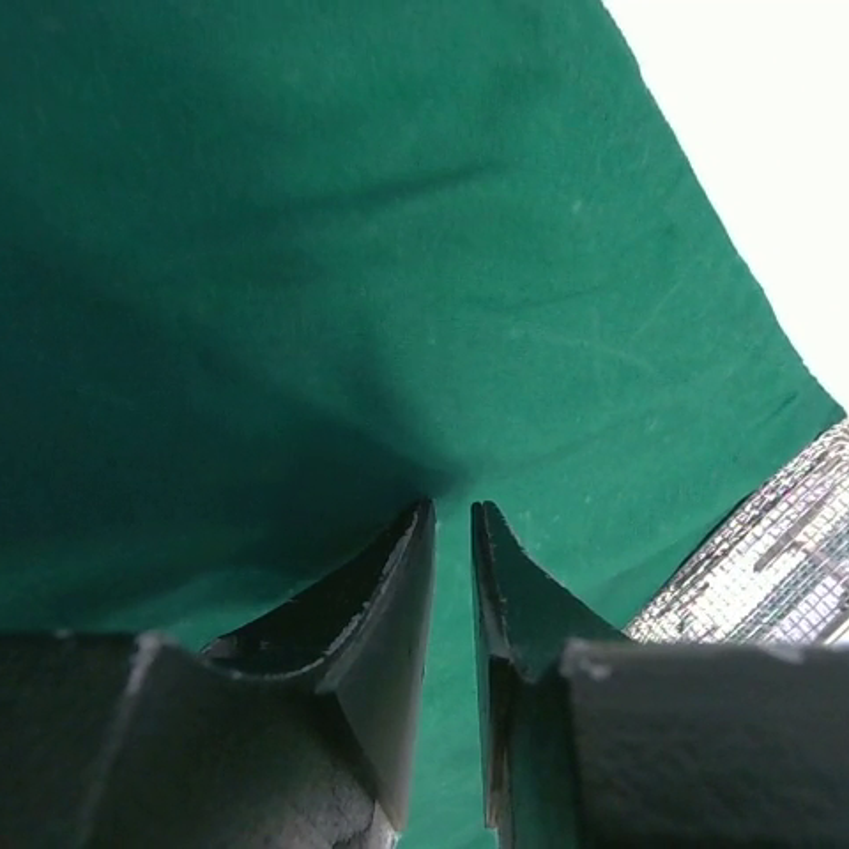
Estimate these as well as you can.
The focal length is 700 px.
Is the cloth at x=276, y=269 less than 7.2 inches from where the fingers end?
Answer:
yes
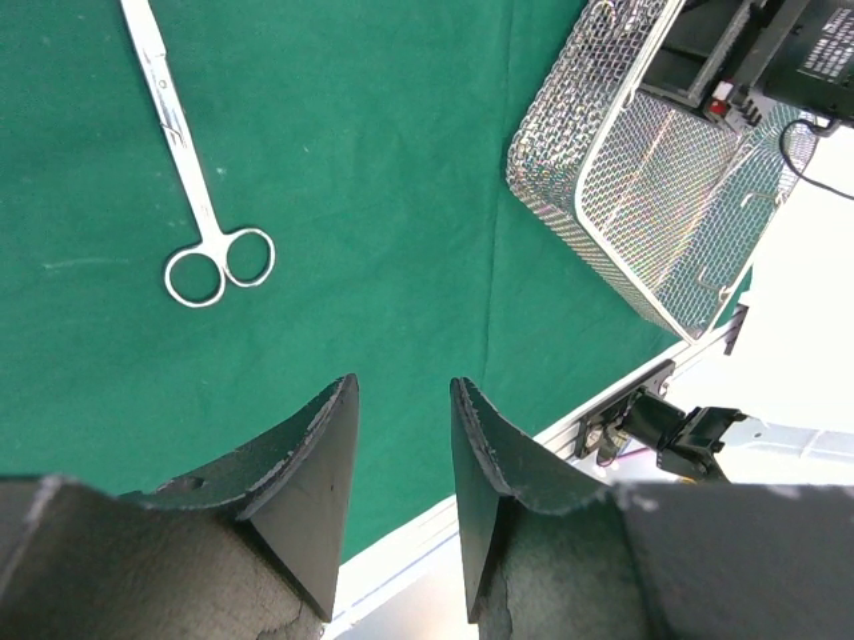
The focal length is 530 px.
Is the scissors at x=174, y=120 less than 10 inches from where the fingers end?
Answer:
yes
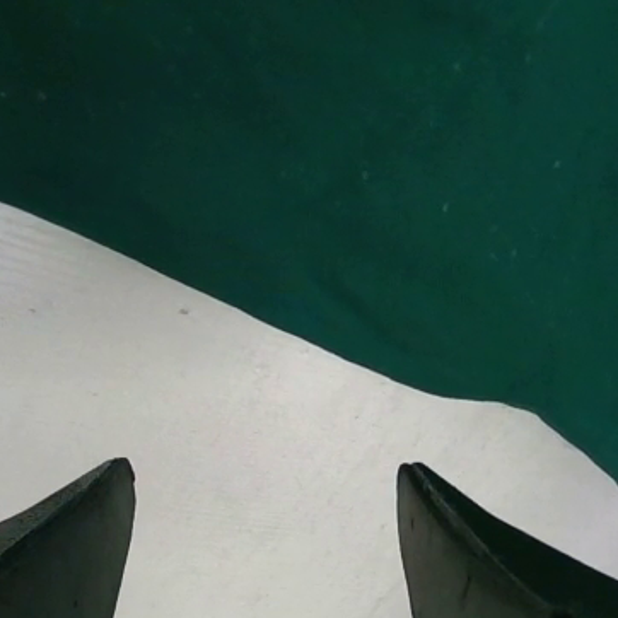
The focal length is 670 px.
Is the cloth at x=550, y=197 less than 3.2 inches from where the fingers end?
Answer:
no
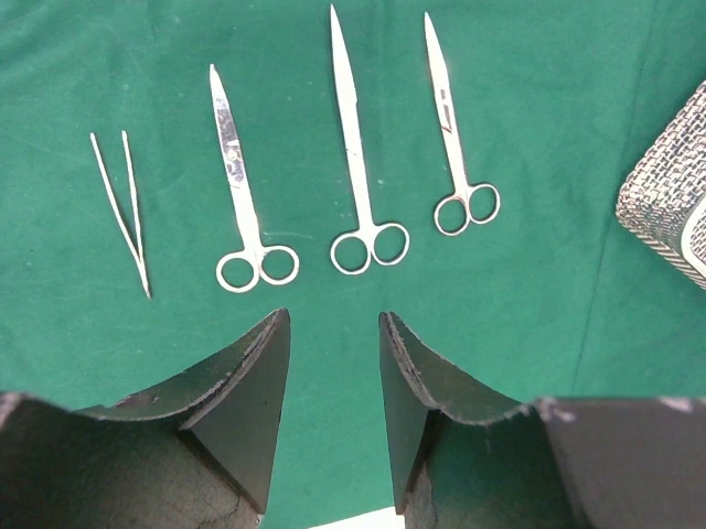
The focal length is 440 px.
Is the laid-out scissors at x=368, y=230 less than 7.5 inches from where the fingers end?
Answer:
yes
